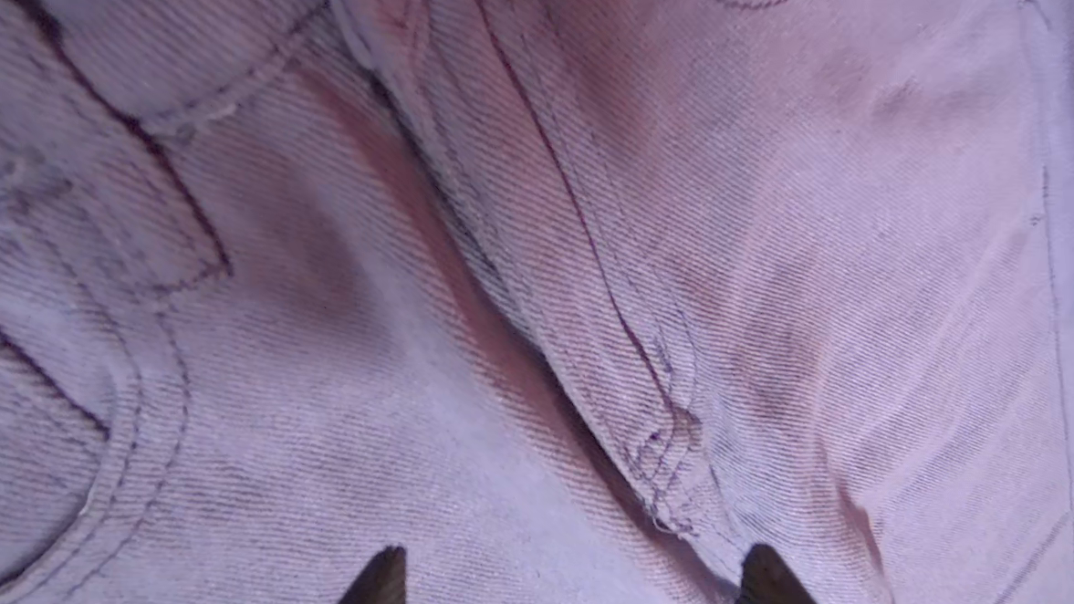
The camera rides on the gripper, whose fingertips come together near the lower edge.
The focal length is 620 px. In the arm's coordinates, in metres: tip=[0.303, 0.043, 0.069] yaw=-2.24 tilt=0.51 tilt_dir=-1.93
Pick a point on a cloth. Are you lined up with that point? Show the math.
Cloth: at (553, 237)
Where the gripper would land: (451, 398)
Error right in the picture ≈ 0.027 m
Error up in the picture ≈ 0.032 m
Picture right, in the arm's axes = (cos(yaw), sin(yaw)) = (cos(-2.24), sin(-2.24)) = (-0.620, -0.784)
Picture up, in the arm's axes = (-sin(yaw), cos(yaw)) = (0.784, -0.620)
Move = error right * picture right + error up * picture up = 0.027 * (-0.620, -0.784) + 0.032 * (0.784, -0.620) = (0.008, -0.041) m
Target = tip + move = (0.303, 0.043) + (0.008, -0.041) = (0.311, 0.002) m
Distance to move = sqrt(0.008^2 + (-0.041)^2) = 0.042 m
Lined up (within 0.02 m)? 0.042 >= 0.02, so no
